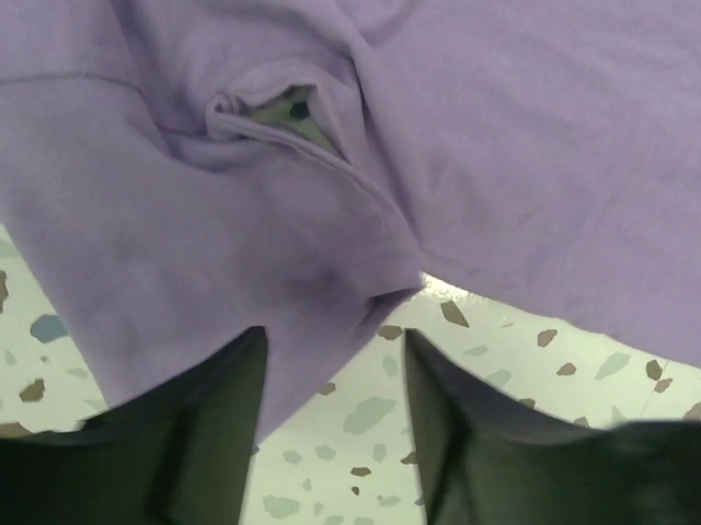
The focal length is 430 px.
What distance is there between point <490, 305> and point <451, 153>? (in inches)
The distance is about 2.8 inches.
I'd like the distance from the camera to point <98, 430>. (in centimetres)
I'd estimate 6.6 centimetres.
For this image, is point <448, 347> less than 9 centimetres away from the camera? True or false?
False
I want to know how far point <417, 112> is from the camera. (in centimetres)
Its depth is about 16.5 centimetres.
